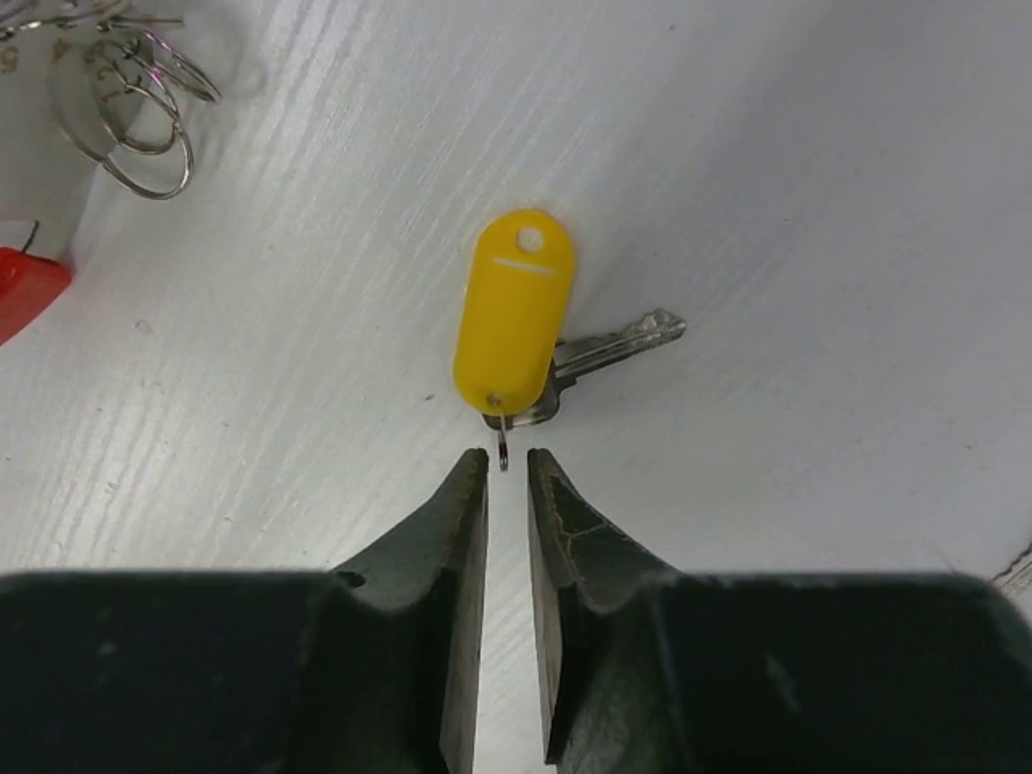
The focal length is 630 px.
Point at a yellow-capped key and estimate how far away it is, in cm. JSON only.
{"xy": [524, 257], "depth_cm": 13.6}
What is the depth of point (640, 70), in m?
0.121
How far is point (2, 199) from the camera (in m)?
0.134
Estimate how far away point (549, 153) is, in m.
0.129
